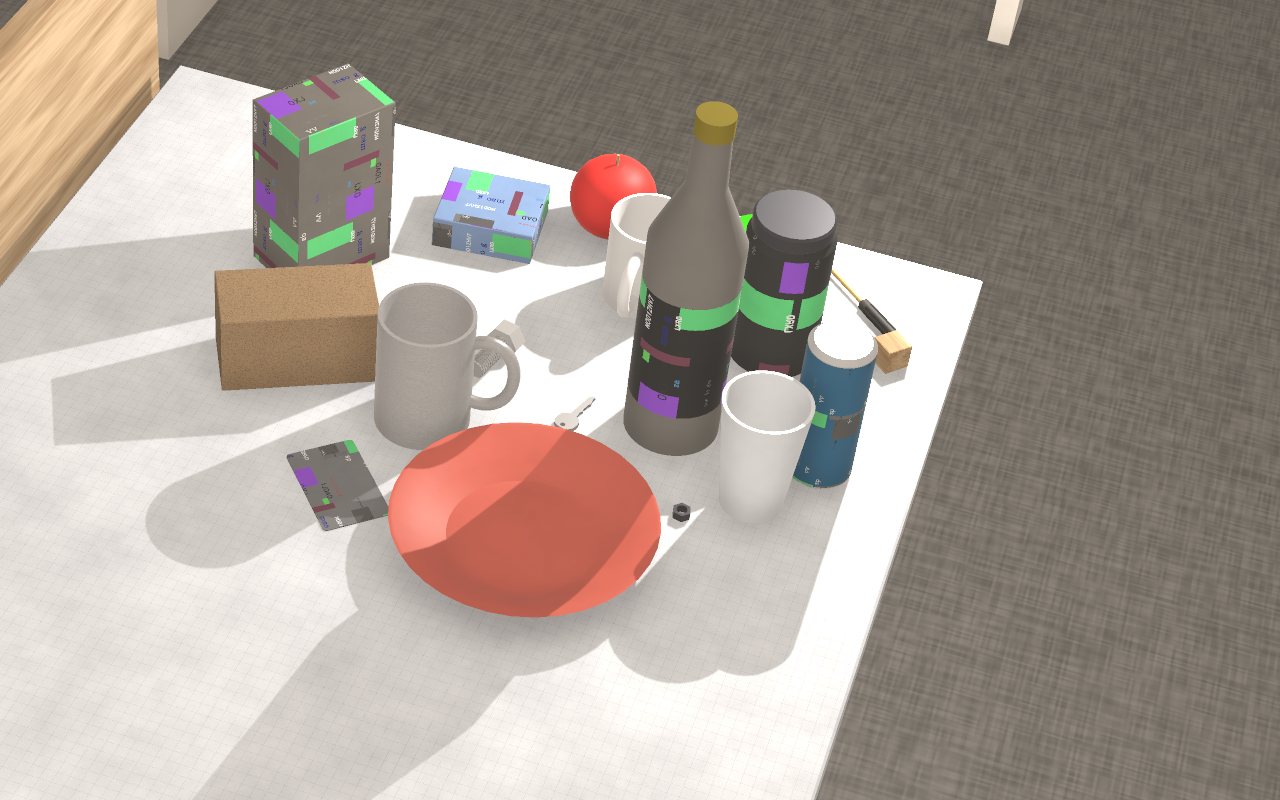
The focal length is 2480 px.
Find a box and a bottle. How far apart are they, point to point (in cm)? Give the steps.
Box: pixel (296, 326), depth ≈ 190.4 cm
Bottle: pixel (689, 300), depth ≈ 182.5 cm
Difference across the image ≈ 30.1 cm
Depth difference = 190.4 - 182.5 = 7.9 cm
Distance = √(difference across the image² + depth difference²) = √(30.1² + 7.9²) = 31.1 cm
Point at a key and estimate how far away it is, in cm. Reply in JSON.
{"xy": [572, 417], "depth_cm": 194.7}
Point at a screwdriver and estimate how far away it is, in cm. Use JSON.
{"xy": [868, 309], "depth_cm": 207.1}
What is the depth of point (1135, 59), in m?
3.53
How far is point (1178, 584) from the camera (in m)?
2.76
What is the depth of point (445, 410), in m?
1.89
